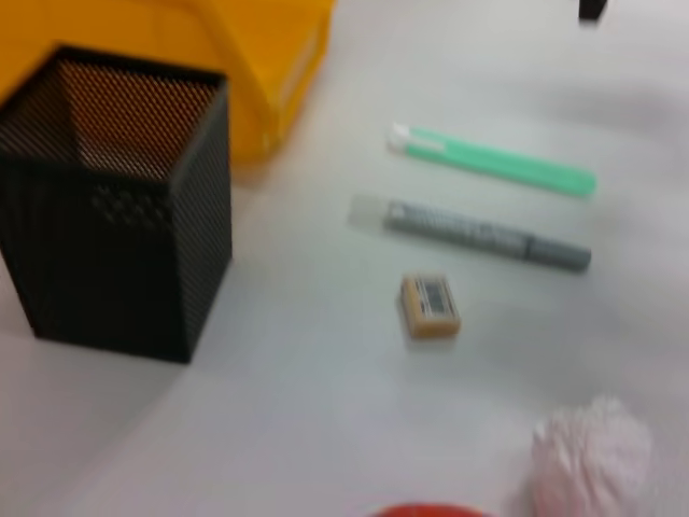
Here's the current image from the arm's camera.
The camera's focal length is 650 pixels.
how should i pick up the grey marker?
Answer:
grip it across the middle of its barrel, with the fingers on either side of its long axis.
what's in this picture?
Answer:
a blurry shot of a white surface with a black mesh holder, a yellow-orange bin, a green stick-like tool, a grey marker, a small tan block, something crumpled and pale pink, and the edge of something red.
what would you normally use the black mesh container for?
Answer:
holding pens and pencils
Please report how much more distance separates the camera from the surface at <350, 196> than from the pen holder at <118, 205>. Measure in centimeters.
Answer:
15.6
